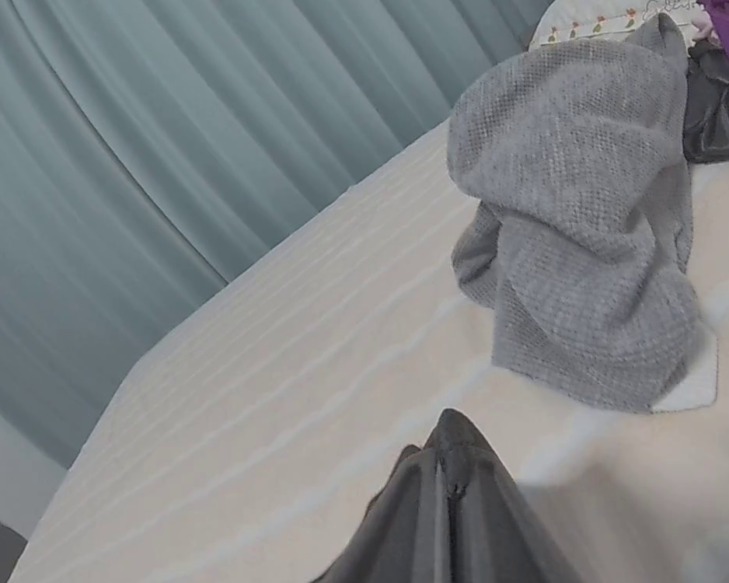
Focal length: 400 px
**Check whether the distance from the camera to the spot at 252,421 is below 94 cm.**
yes

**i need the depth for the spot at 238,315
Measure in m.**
0.745

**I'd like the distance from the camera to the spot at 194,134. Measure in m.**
1.238

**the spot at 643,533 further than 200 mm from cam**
no

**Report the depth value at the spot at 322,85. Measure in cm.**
118.2

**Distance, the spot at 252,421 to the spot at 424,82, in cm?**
116.6

